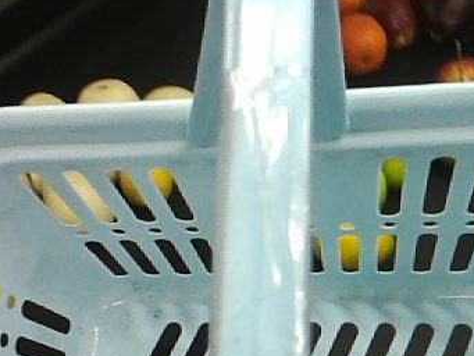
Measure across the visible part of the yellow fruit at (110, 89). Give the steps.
Physical size ~ 6.1 cm
Edge pixels: (80, 91), (132, 89)
Apparent size = sqrt((132 - 80)**2 + (91 - 89)**2) = 52 px
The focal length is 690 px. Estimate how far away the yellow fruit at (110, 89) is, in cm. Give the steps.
Distance = focal length * physical size / apparent size = 690 * 6.1 / 52 = 80.9 cm
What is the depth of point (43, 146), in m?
0.241
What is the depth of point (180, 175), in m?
0.251
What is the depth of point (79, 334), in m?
0.343
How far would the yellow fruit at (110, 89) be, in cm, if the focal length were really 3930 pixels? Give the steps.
Distance = focal length * physical size / apparent size = 3930 * 6.1 / 52 = 461.0 cm
